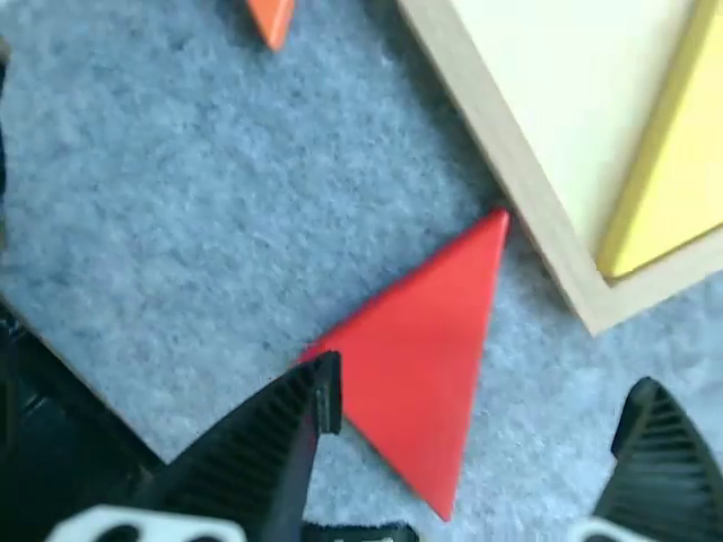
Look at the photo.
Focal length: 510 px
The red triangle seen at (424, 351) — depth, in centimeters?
13.3
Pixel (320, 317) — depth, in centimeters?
13.9
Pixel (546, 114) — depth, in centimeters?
12.1
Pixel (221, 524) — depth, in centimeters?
7.3
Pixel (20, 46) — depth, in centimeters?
11.9
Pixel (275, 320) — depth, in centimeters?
13.9
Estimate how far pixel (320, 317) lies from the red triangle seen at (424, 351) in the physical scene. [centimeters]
3.0
